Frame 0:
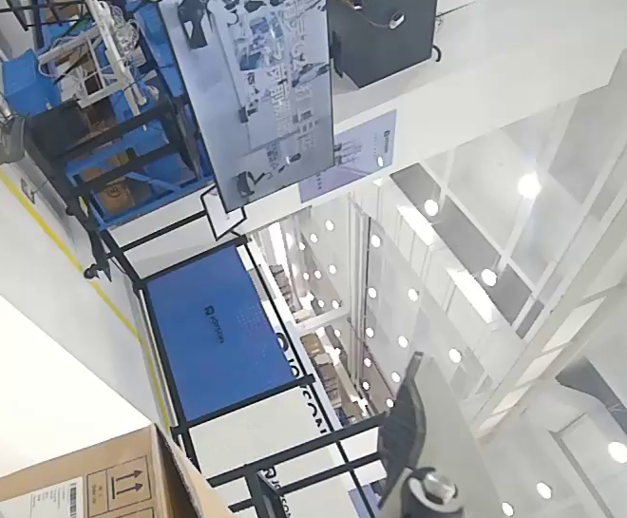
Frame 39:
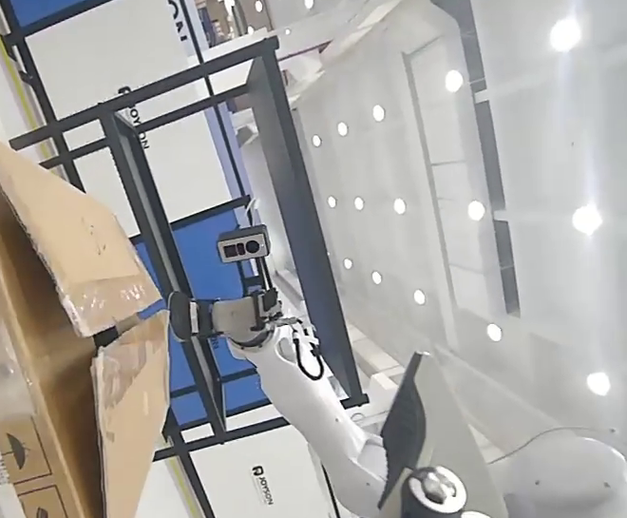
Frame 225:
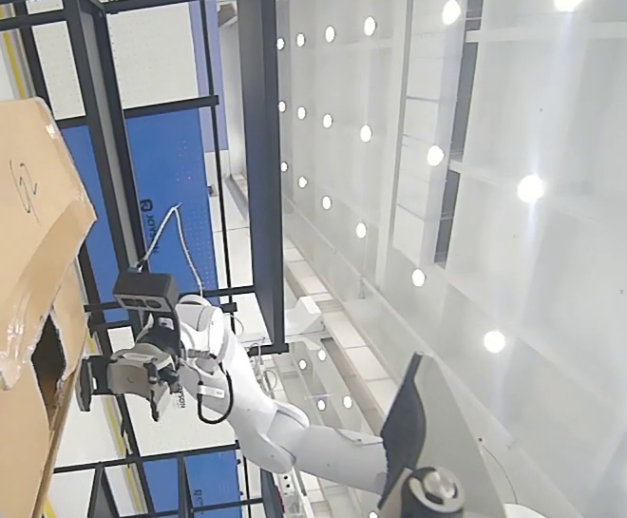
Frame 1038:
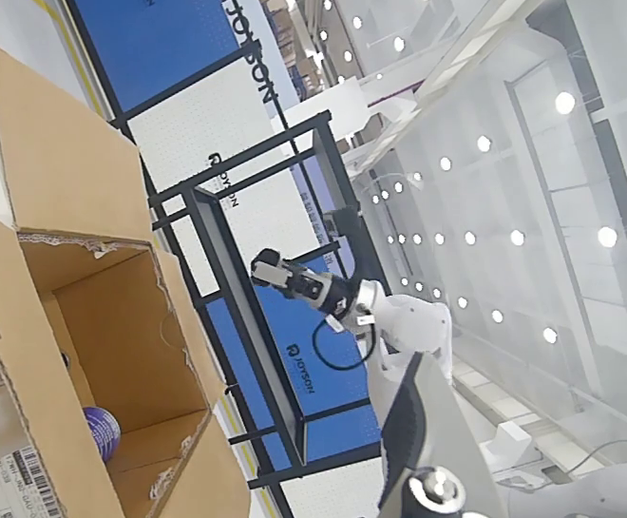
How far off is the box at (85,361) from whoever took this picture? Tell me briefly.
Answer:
About 55 cm from the camera.
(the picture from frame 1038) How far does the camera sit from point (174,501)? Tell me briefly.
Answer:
33 cm.
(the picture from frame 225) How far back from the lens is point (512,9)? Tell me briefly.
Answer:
It's 488 cm away.
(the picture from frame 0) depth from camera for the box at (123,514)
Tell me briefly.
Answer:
Somewhere near 26 cm.
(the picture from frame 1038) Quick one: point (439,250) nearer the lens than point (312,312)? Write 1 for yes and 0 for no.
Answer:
0
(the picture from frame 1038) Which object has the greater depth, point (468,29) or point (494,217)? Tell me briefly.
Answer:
It would be point (494,217).
